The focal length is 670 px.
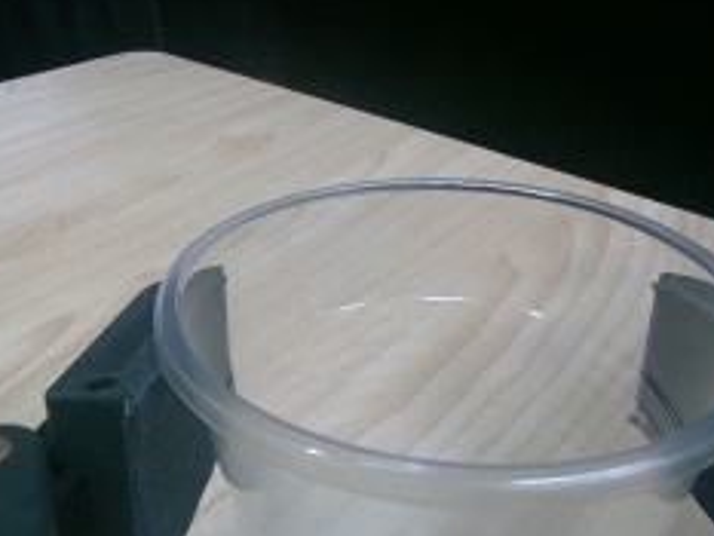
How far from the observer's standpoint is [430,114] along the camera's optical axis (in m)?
0.969

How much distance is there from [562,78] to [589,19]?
0.234 feet

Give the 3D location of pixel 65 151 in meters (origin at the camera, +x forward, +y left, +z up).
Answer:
(0.346, 0.148, 0.059)

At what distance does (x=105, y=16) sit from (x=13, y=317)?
2301 millimetres

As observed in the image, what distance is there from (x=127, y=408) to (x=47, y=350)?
163mm

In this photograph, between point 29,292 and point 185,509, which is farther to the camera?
point 29,292

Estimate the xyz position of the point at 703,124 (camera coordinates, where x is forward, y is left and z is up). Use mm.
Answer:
(671, -353, 147)

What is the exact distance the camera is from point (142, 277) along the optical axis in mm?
249

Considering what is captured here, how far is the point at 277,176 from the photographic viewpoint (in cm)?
32.6

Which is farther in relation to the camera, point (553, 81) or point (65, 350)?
point (553, 81)

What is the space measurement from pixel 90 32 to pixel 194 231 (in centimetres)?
224.3

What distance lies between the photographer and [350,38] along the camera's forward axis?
105.5cm

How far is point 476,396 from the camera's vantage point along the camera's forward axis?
0.581 feet

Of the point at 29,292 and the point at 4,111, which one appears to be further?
the point at 4,111

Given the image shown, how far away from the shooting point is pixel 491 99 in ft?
2.857

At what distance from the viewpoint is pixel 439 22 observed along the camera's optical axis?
35.57 inches

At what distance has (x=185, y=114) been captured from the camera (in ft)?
1.283
